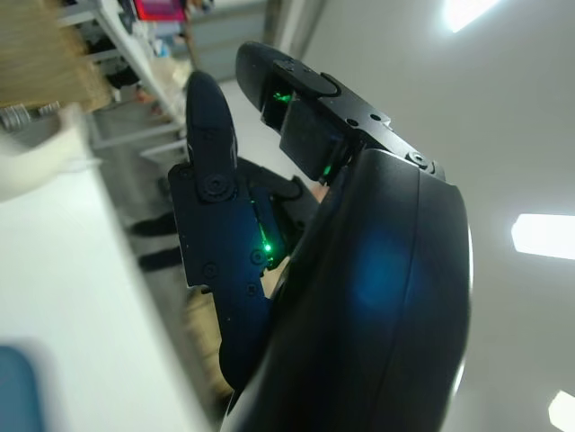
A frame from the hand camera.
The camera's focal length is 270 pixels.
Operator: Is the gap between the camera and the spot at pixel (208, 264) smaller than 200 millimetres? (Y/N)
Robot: Y.
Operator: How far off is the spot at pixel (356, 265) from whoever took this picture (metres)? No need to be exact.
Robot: 0.06 metres.
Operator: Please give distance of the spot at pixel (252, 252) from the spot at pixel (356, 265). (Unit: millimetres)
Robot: 30 millimetres.
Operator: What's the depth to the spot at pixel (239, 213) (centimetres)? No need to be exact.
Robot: 8 centimetres.
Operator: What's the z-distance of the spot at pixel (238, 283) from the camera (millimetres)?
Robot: 74 millimetres.
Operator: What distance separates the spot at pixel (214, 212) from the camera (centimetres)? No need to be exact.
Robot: 8 centimetres.
